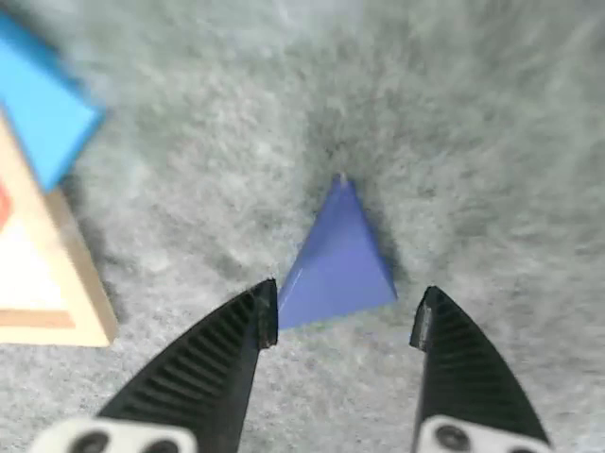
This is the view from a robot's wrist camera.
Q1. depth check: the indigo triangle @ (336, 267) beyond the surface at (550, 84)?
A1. Yep.

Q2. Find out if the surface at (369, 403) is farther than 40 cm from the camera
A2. Nope.

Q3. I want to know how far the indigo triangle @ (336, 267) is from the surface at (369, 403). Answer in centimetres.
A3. ~7.9 cm

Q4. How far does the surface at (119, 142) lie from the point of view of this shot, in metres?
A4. Close to 0.116 m.

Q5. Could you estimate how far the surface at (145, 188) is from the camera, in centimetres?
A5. Estimated at 12.5 cm.

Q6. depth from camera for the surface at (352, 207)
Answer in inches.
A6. 4.7 in or so.

